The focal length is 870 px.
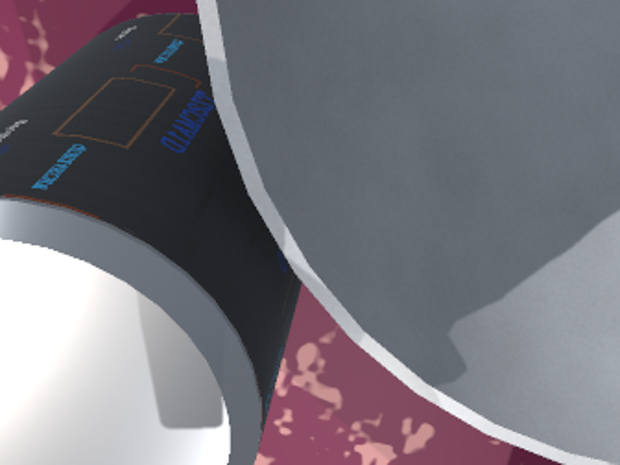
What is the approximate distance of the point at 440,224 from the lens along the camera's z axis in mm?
194

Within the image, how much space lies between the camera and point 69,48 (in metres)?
0.23

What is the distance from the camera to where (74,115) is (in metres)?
0.16

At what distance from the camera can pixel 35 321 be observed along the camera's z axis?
13.5 cm

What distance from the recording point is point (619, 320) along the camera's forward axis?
198mm

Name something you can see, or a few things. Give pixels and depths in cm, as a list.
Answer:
- can (52, 320): 13.5 cm

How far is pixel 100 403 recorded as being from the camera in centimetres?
14.1

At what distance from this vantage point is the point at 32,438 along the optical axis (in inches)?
5.76

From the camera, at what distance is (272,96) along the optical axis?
0.16 m
